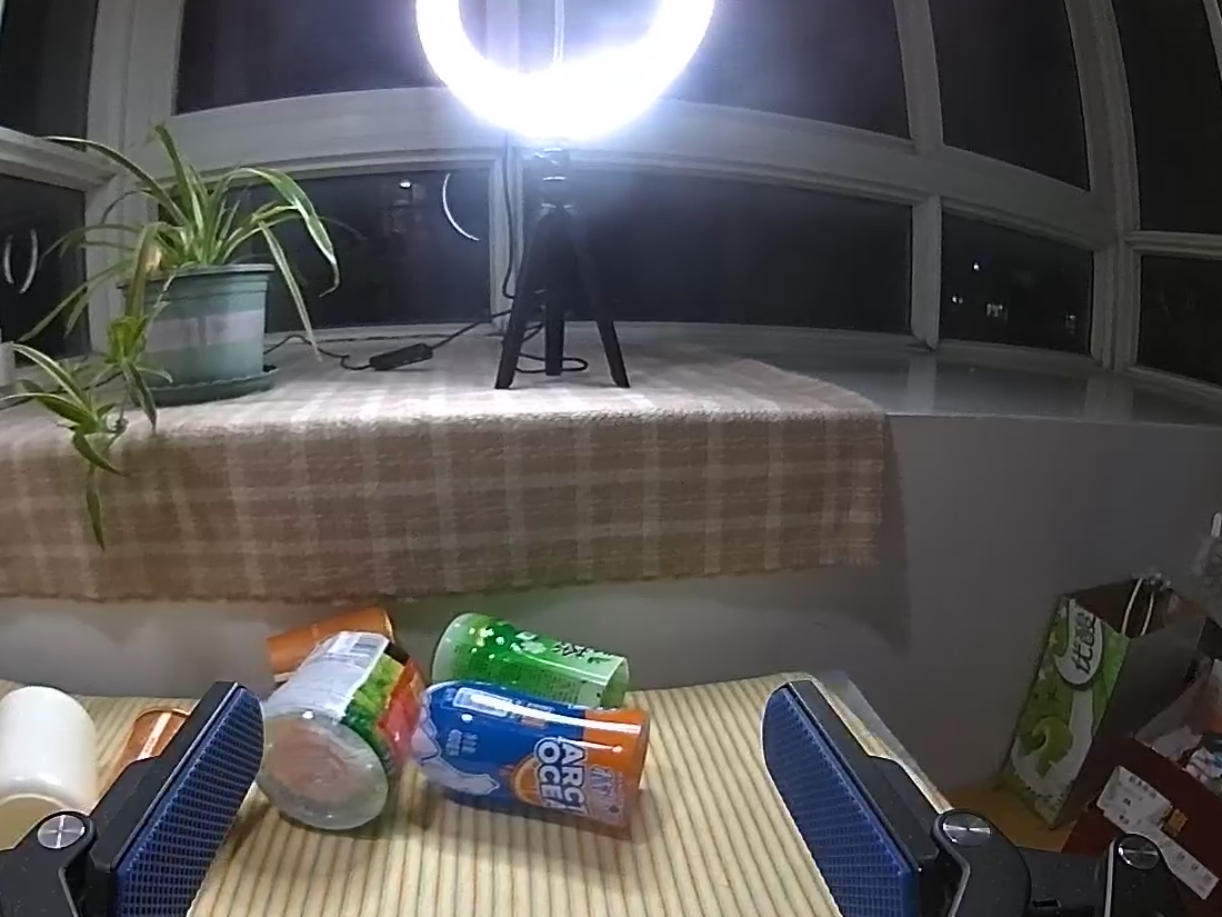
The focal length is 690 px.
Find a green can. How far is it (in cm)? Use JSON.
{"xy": [526, 656], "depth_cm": 40.5}
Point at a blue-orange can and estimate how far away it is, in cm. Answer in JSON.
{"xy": [537, 756], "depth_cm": 32.5}
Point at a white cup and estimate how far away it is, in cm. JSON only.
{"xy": [40, 756], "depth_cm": 26.9}
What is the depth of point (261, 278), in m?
0.56
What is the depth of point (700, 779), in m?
0.37
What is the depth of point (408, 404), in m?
0.47
